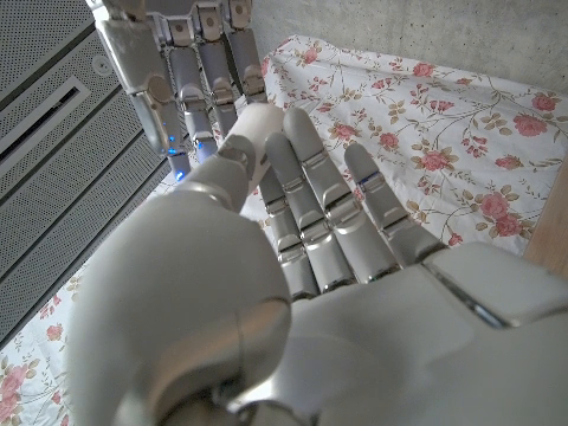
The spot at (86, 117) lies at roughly 48.4 in from the camera.
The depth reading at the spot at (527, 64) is 26.7 in.
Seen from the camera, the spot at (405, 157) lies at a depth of 25.2 in.
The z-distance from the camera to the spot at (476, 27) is 27.9 in.
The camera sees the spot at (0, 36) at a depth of 38.4 in.
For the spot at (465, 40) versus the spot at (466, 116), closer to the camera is the spot at (466, 116).
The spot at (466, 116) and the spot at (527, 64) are 10.7 in apart.
